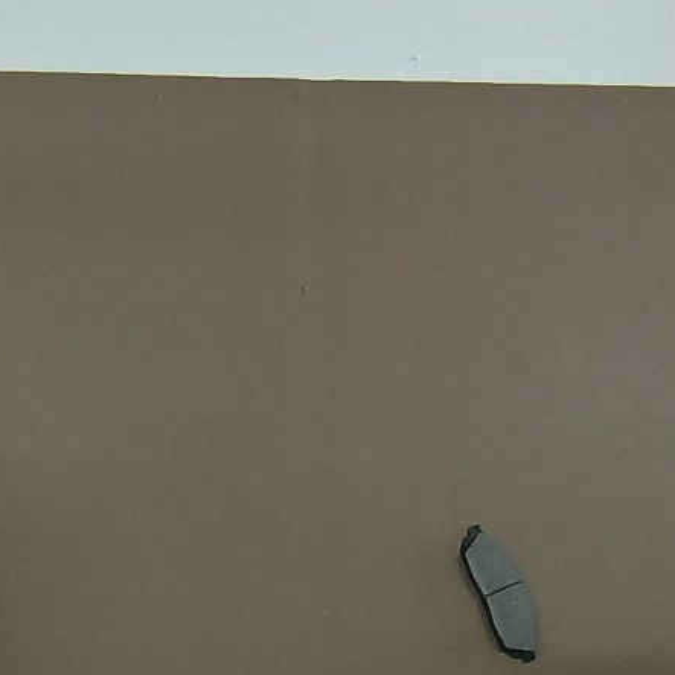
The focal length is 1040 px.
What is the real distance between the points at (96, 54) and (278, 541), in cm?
46.6
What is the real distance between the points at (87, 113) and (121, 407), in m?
0.268
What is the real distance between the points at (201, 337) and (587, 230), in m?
0.351
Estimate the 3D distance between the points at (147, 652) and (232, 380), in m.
0.240
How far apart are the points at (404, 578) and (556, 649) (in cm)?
13.8
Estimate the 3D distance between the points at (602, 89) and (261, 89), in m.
0.305
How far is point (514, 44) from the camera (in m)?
0.940
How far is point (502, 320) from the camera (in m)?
0.899
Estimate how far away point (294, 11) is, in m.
0.943
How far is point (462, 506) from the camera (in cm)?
88.5
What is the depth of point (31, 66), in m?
0.929
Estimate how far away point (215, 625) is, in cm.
86.2
